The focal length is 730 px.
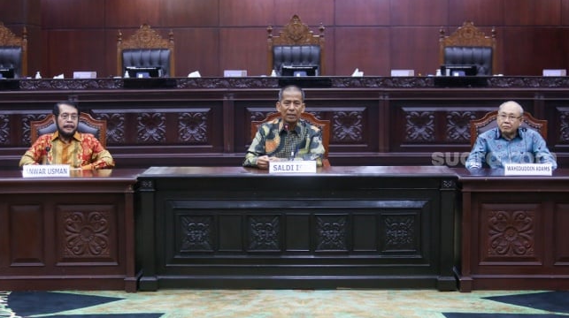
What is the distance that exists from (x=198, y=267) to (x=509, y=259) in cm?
167

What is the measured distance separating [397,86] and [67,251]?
400 centimetres

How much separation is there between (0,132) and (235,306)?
441 cm

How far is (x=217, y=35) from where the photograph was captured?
35.1 ft

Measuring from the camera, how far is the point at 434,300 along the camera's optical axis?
374 centimetres

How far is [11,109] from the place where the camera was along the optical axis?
7100 millimetres

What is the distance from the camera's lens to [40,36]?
1061 cm

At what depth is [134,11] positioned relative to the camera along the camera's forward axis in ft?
35.2

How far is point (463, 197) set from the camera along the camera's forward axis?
3.92 m

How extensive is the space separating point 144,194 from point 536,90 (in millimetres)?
4361

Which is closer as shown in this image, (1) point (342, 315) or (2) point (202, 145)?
(1) point (342, 315)

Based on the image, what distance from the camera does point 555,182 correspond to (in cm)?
390

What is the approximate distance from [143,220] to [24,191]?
2.13ft

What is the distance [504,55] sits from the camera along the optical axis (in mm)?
10619

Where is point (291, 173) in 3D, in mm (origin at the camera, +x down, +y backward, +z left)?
(79, -3990, -39)

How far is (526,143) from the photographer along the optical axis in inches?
183

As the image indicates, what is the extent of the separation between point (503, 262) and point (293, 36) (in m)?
4.74

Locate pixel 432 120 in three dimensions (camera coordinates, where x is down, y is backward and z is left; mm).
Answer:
(-369, -7025, -1416)

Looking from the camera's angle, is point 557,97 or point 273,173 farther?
point 557,97

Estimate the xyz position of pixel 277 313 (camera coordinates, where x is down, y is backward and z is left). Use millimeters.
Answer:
(737, -3499, 34)

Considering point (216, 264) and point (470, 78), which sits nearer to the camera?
point (216, 264)
